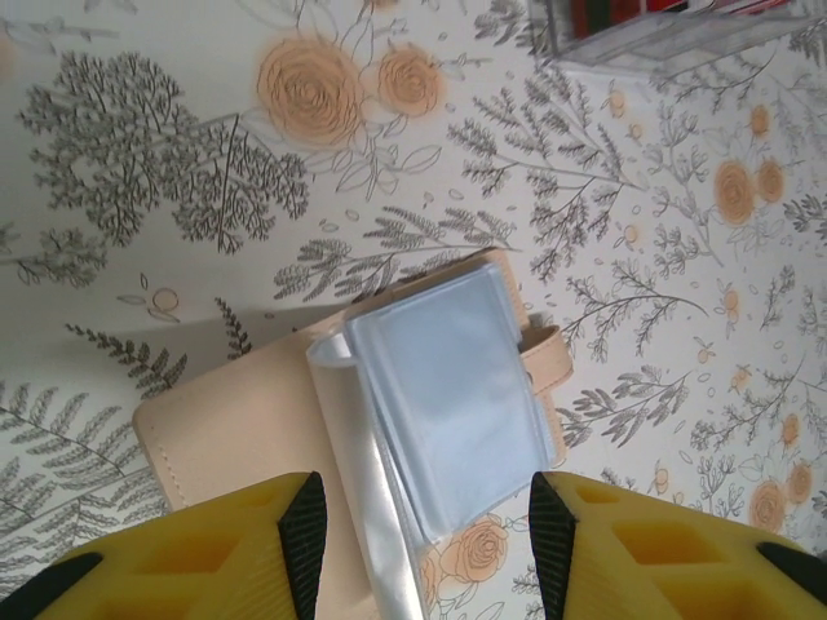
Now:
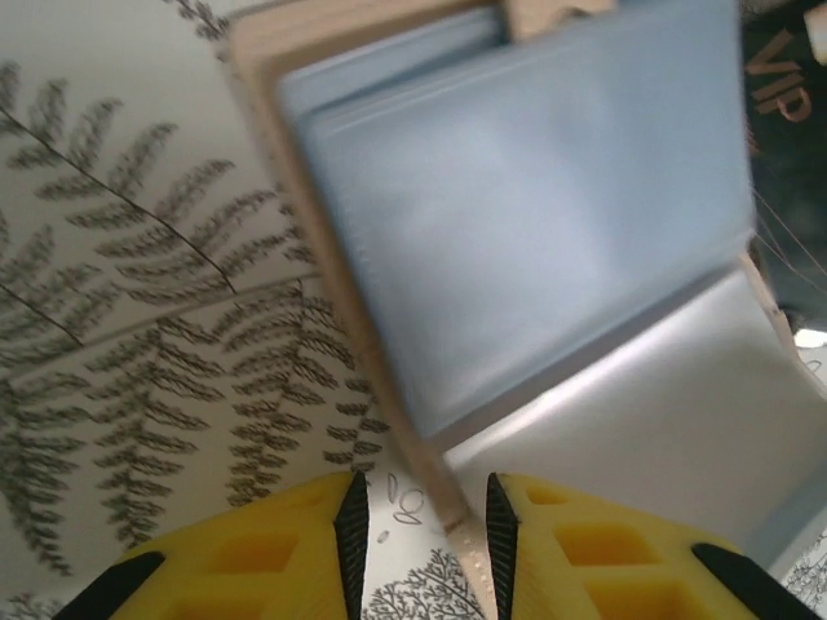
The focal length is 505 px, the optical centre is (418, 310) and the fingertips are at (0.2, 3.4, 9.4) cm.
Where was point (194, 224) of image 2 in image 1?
[99, 442]
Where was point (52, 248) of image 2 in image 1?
[18, 468]
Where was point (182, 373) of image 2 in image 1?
[93, 527]
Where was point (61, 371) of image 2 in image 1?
[20, 535]
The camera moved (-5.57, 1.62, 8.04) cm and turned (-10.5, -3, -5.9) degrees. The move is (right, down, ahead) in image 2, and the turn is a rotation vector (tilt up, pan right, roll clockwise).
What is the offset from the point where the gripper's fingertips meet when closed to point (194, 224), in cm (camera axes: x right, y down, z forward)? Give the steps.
Same point in image 1: (99, 442)
Lens distortion: small
Corrected for the turn = (99, 442) rotated by (10.5, 3, 5.9) degrees = (135, 314)
Parallax in y = 314 - 224 = 90 px
Pixels from centre = 314 - 310 = 4 px
Depth = (focal length * move down - pixels from centre * move ahead) / parallax = (505 * 1.62 - 4 * 8.04) / 90 = (818.1 - 32.16) / 90 = 785.94 / 90 = 8.7 cm
Right of the camera = (x - centre x) * depth / focal length = (194 - 418) * 8.7 / 505 = -3.9 cm
Down from the camera = (y - centre y) * depth / focal length = (224 - 310) * 8.7 / 505 = -1.5 cm
Offset = (right, down, depth) - fingertips = (-3.9, -1.5, 8.7) - (0.2, 3.4, 9.4) = (-4.1, -4.9, -0.7) cm
Between the fingers? no
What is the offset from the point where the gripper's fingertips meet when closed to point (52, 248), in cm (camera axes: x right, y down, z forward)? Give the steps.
Same point in image 1: (18, 468)
Lens distortion: small
Corrected for the turn = (18, 468) rotated by (10.5, 3, 5.9) degrees = (62, 330)
Parallax in y = 330 - 248 = 82 px
Pixels from centre = 330 - 310 = 20 px
Depth = (focal length * move down - pixels from centre * move ahead) / parallax = (505 * 1.62 - 20 * 8.04) / 82 = (818.1 - 160.8) / 82 = 657.3 / 82 = 8.0 cm
Right of the camera = (x - centre x) * depth / focal length = (52 - 418) * 8.0 / 505 = -5.8 cm
Down from the camera = (y - centre y) * depth / focal length = (248 - 310) * 8.0 / 505 = -1.0 cm
Offset = (right, down, depth) - fingertips = (-5.8, -1.0, 8.0) - (0.2, 3.4, 9.4) = (-6.0, -4.4, -1.4) cm
Between the fingers? no
